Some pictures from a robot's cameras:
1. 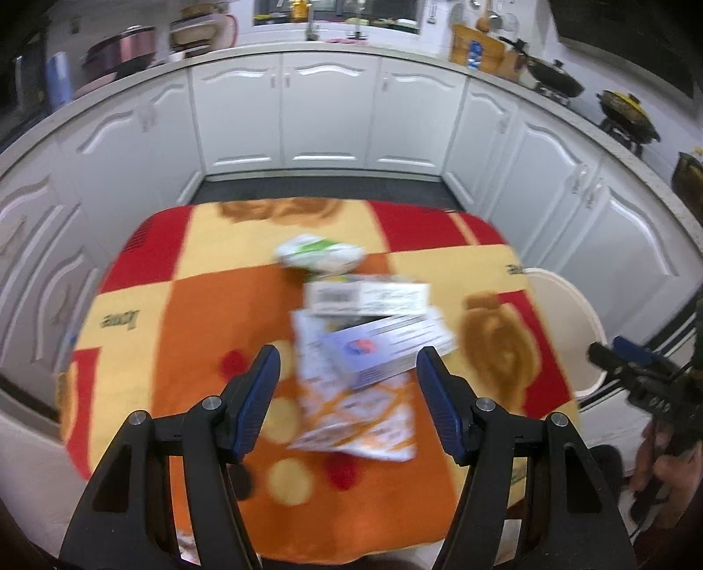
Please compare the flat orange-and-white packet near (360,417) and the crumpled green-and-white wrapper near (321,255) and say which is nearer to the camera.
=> the flat orange-and-white packet
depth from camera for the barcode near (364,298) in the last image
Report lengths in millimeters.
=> around 220 millimetres
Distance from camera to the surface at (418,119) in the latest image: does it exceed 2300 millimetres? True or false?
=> false
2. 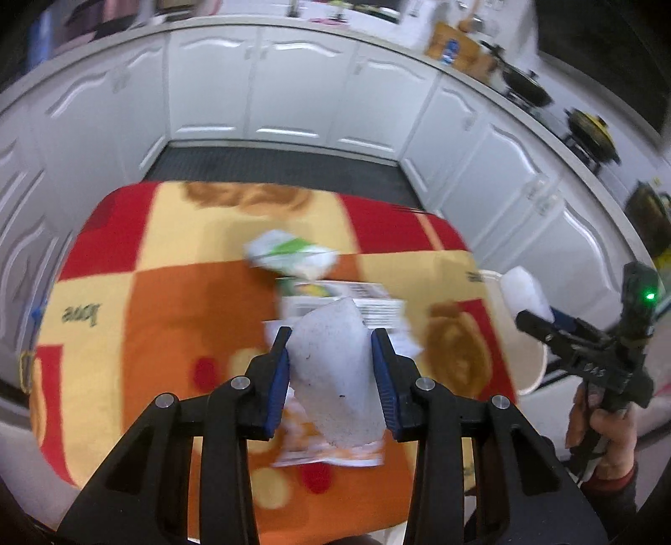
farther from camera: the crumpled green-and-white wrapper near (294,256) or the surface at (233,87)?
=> the surface at (233,87)
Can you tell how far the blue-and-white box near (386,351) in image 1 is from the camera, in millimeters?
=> around 192 millimetres
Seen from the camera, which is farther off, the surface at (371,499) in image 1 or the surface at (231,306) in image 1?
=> the surface at (231,306) in image 1
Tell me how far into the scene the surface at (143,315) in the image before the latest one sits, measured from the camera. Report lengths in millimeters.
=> around 232 millimetres
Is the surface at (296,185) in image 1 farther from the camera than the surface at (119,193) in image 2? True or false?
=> true
